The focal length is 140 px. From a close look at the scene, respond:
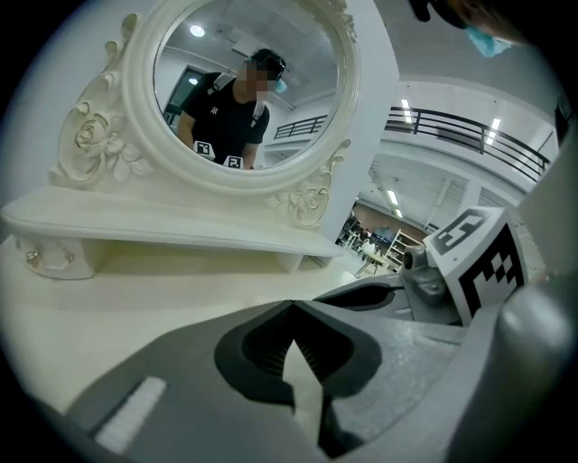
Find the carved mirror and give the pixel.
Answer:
(243, 81)

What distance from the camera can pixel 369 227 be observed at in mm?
4049

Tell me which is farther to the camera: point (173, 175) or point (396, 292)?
point (173, 175)

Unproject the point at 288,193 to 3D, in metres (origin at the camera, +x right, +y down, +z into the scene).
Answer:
(-0.005, -0.100, 0.343)

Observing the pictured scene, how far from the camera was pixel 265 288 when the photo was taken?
25.3cm

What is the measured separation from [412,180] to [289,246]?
12.123ft

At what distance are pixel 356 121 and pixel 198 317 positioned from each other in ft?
2.344

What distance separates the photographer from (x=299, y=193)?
1.178 feet

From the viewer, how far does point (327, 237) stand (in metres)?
0.647

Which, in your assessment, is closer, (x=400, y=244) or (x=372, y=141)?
(x=372, y=141)

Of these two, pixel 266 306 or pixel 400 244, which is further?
pixel 400 244

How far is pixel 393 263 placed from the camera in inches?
151.89

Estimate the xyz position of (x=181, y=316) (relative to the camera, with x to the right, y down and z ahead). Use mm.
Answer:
(-140, 108, 131)

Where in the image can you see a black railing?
(469,126)

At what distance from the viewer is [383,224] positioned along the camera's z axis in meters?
3.870

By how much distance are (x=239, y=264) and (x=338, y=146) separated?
0.408m

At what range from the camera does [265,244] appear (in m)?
0.227

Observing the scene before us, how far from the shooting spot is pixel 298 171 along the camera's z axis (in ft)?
1.021

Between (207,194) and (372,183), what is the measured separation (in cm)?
413.2
